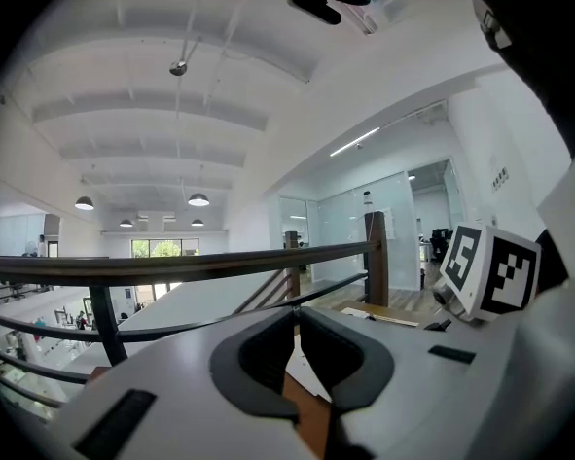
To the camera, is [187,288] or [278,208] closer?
[187,288]

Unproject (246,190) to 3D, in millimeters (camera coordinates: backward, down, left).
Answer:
(-3730, -1045, 1069)

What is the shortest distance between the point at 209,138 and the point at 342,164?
3.342m

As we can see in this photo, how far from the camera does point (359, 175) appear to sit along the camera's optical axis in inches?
124.05

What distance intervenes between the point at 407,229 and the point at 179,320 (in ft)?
12.746

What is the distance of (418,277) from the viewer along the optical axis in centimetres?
212.6

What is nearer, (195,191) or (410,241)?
(410,241)

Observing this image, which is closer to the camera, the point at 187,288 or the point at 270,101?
the point at 187,288

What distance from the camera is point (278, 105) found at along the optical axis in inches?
97.02

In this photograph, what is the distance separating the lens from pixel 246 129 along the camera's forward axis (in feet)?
9.595

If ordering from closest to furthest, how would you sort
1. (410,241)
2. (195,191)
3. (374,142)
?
(410,241)
(374,142)
(195,191)

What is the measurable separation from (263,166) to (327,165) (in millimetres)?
1956

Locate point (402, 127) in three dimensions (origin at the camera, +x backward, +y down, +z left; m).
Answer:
(-2.207, -2.169, -2.342)

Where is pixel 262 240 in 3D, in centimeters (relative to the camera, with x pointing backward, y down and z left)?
(-355.6, 26.0, 61.9)

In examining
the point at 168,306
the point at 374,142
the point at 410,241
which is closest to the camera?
the point at 168,306

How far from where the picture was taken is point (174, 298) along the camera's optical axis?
139.6cm

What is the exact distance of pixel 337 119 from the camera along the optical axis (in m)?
1.393

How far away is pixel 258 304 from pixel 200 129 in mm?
3656

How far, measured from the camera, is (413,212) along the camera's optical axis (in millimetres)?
2266

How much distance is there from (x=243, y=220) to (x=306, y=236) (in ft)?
6.718

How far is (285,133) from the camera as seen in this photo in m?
2.275

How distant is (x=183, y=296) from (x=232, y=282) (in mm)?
629

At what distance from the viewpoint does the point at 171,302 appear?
1.354m
